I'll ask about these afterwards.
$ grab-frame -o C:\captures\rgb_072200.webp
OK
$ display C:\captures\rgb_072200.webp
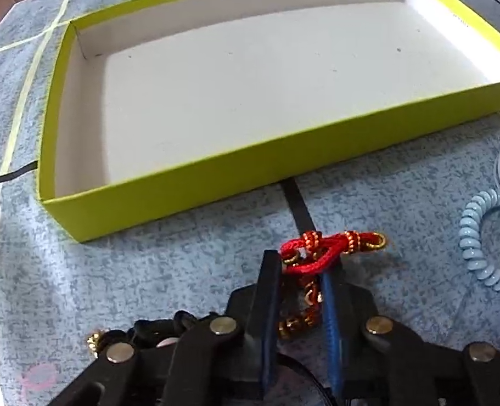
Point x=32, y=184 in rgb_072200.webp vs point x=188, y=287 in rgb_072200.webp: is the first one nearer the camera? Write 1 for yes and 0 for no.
0
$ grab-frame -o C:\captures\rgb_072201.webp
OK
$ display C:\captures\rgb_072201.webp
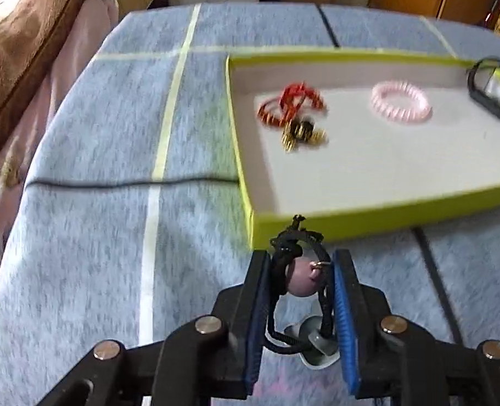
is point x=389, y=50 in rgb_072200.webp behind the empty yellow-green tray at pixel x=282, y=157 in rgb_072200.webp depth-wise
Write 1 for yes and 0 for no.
1
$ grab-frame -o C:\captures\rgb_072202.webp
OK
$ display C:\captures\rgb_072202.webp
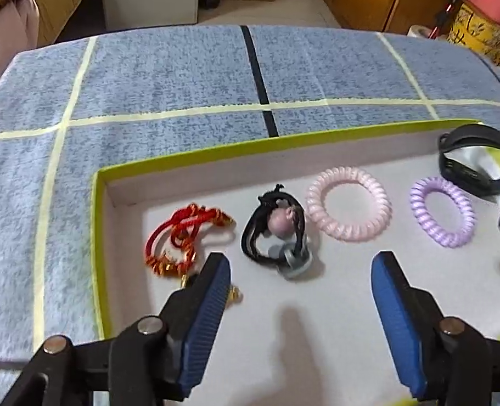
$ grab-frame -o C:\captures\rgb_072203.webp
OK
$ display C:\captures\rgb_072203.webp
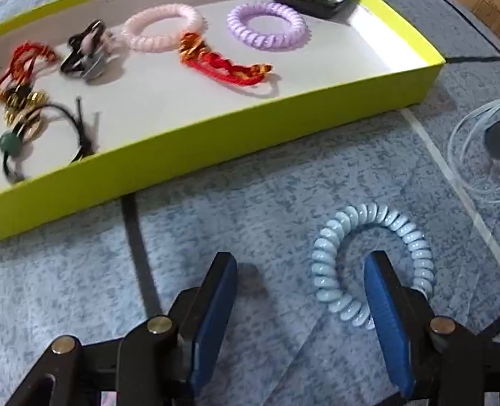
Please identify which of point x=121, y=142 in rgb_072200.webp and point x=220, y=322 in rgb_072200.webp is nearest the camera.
point x=220, y=322 in rgb_072200.webp
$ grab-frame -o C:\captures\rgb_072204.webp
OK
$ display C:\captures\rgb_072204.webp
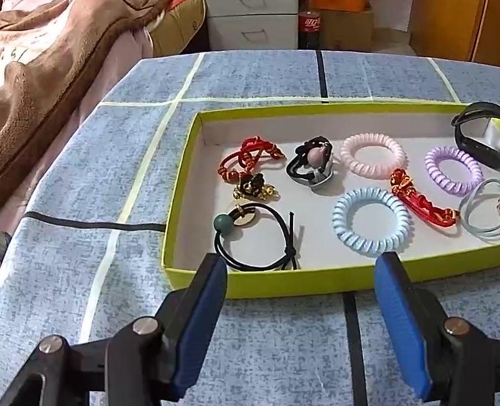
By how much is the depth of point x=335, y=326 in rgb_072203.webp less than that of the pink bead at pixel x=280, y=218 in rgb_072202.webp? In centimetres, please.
6.0
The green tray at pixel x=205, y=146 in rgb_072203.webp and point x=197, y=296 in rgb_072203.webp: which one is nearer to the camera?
point x=197, y=296 in rgb_072203.webp
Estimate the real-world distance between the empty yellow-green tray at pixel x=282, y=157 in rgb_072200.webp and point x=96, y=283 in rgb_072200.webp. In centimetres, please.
9.4
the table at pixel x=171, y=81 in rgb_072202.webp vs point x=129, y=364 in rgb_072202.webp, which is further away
table at pixel x=171, y=81 in rgb_072202.webp
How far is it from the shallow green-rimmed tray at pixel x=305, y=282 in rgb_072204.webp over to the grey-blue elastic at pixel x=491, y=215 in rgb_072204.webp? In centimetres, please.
15.8
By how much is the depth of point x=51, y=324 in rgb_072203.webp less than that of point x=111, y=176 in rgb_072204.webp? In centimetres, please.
15.7
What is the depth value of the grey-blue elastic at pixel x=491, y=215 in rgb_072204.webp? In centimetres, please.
20.6
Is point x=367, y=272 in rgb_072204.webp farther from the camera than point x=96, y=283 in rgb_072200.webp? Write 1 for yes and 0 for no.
1
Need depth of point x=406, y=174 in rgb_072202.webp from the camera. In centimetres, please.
22.0
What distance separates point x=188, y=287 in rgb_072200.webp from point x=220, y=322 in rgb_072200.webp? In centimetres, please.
4.9
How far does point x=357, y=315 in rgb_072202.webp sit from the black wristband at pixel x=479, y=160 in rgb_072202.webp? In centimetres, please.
17.1
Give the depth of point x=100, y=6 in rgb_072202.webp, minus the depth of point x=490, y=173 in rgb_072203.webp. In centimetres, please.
95.1
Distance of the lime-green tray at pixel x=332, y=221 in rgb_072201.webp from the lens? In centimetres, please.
16.1
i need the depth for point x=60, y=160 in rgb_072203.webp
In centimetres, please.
14.7
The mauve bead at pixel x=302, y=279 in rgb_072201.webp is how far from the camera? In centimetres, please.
11.3
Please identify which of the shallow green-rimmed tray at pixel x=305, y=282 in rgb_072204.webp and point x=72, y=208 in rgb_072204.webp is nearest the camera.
shallow green-rimmed tray at pixel x=305, y=282 in rgb_072204.webp
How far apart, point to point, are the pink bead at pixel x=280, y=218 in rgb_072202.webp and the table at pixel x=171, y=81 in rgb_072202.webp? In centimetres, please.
15.4
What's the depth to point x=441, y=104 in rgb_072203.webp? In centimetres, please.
18.0
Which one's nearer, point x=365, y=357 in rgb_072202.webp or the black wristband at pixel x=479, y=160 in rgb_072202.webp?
point x=365, y=357 in rgb_072202.webp
